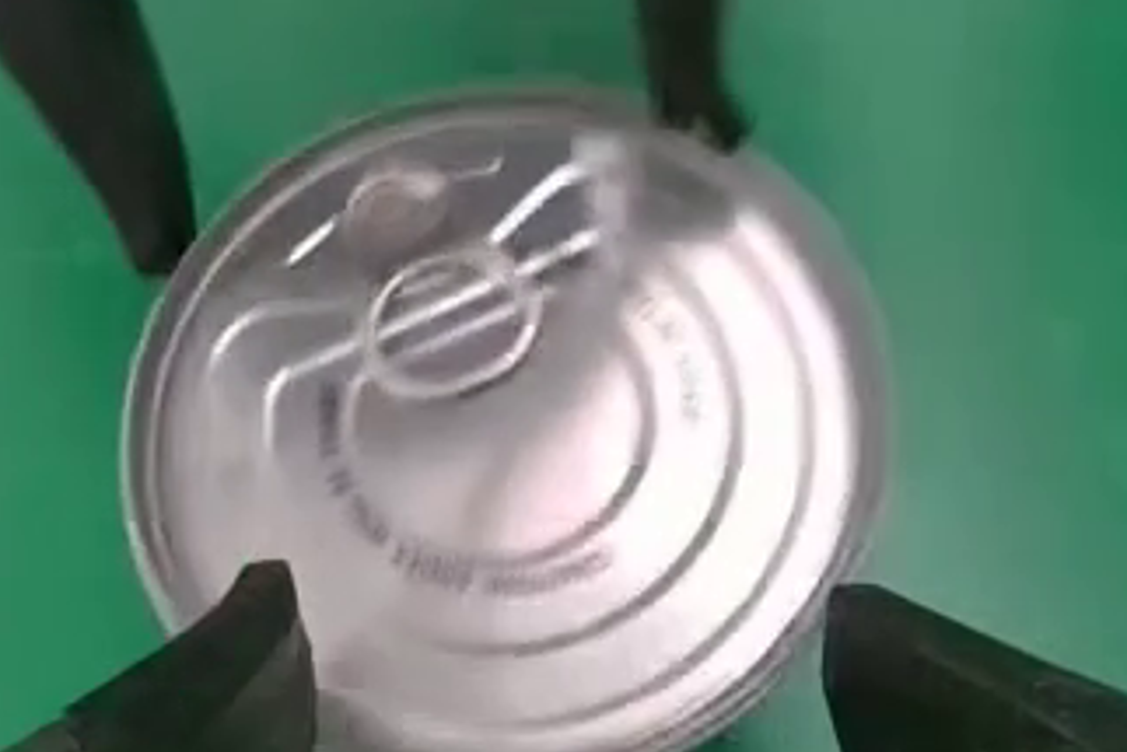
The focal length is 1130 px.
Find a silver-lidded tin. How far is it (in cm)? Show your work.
Pixel: (509, 393)
Edge pixels: (124, 445), (883, 445)
Apparent size = 883 - 124 = 759 px
True size ≈ 8.8 cm
Distance = focal length × true size / apparent size = 1130 × 8.8 / 759 = 13.1 cm
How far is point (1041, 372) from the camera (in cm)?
15.7
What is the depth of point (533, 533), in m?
0.127
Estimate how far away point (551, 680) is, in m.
0.123
